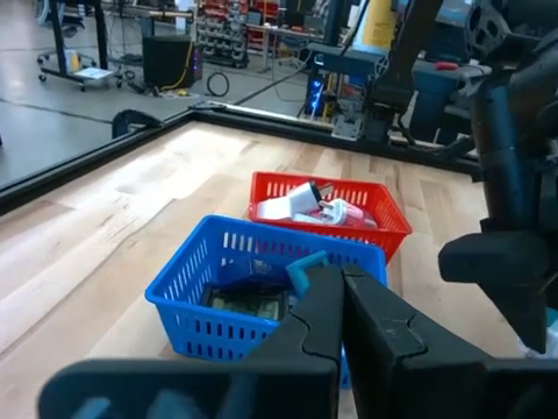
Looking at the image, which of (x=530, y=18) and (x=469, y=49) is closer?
(x=530, y=18)

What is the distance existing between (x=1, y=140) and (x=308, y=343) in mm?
3119

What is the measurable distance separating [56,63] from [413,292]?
491.8cm

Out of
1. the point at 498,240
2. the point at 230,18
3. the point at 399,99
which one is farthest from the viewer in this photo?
the point at 230,18

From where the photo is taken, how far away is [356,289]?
0.085 m

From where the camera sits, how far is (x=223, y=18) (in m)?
4.685

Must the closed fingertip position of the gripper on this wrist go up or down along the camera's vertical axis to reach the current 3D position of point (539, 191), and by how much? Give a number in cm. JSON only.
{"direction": "up", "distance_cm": 3.3}

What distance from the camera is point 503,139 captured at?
271 mm

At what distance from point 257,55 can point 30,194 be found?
16.410 ft

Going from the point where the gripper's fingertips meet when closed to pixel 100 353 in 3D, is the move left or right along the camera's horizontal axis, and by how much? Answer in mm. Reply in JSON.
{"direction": "left", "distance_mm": 138}

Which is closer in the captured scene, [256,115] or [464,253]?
[464,253]

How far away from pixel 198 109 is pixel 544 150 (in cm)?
64.3

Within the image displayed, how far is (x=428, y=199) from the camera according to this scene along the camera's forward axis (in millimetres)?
552

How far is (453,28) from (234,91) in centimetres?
343.1

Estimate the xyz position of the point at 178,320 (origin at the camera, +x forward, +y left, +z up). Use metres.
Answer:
(0.238, 0.062, -0.069)

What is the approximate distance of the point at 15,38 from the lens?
15.838ft

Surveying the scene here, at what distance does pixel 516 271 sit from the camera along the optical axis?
232 mm

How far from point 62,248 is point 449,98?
35.75 inches

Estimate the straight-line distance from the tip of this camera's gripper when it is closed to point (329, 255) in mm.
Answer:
208

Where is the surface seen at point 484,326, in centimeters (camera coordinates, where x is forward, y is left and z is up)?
(31.8, -18.1, -10.3)

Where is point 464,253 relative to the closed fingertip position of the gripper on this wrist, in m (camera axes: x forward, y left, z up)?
(0.141, -0.109, -0.010)

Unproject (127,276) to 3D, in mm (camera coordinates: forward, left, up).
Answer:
(333, 130, -58)

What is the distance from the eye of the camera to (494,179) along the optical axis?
280 millimetres

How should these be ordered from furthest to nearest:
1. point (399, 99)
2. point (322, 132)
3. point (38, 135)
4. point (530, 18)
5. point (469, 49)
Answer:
1. point (38, 135)
2. point (322, 132)
3. point (399, 99)
4. point (469, 49)
5. point (530, 18)

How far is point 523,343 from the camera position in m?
0.280

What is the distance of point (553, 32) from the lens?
0.243 m
